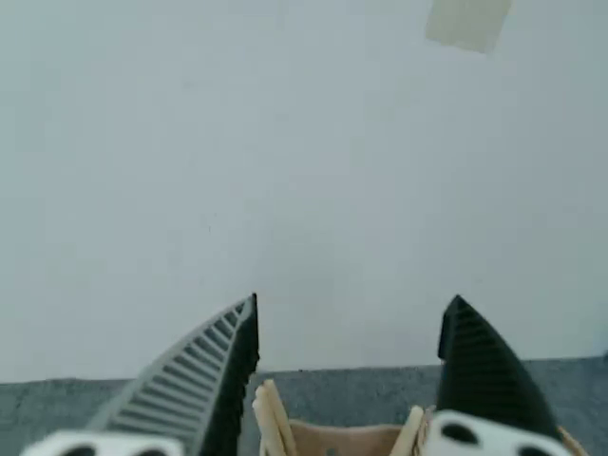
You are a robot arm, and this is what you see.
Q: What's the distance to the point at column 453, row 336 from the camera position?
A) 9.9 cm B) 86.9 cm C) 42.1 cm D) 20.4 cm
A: A)
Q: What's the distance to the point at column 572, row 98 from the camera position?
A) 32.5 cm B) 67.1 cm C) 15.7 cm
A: A)
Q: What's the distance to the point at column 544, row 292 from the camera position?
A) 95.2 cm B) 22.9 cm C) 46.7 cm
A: C)
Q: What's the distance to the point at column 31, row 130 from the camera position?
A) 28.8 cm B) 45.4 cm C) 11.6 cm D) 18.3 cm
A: A)
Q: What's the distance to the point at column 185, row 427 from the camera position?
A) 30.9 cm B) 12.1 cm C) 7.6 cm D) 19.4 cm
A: C)
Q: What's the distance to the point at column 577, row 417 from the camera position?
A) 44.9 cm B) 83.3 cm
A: A)
